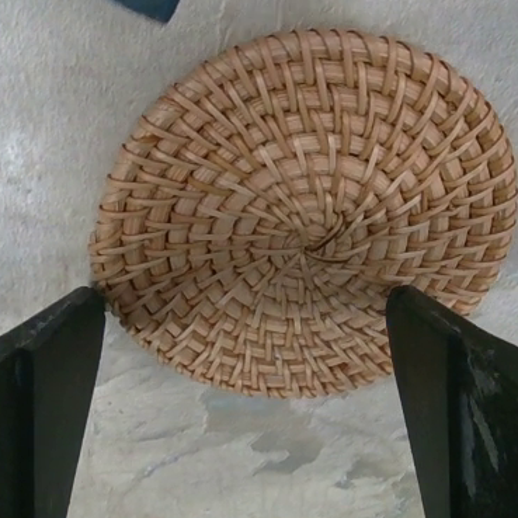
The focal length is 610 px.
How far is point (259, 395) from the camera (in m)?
0.166
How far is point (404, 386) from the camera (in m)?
0.136
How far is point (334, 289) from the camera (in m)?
0.151
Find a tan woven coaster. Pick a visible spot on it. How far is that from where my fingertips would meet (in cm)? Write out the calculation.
Where the fingertips would meet: pixel (244, 297), depth ≈ 15.0 cm
Tan woven coaster: pixel (312, 188), depth ≈ 13.4 cm
Ahead = object depth - fingertip depth = 13.4 - 15.0 = -1.6 cm
Right of the fingertips ≈ 1.5 cm
Down from the fingertips ≈ -2.5 cm
Straight-line distance = sqrt(ahead^2 + right^2 + down^2) = sqrt((-1.6)^2 + 1.5^2 + (-2.5)^2) = 3.3 cm
